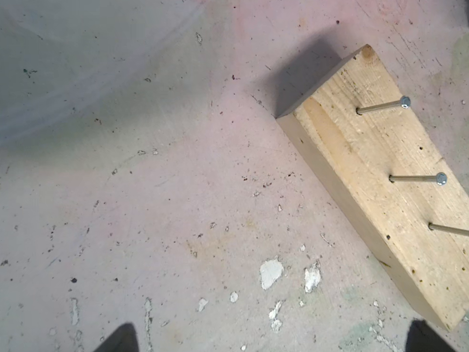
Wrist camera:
tcp to the wooden block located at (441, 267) along the approach axis, how far
In centimeters, please.

11.5 cm from the fingertips.

In order to align with the wooden block, should the arm translate left or right?

Right!

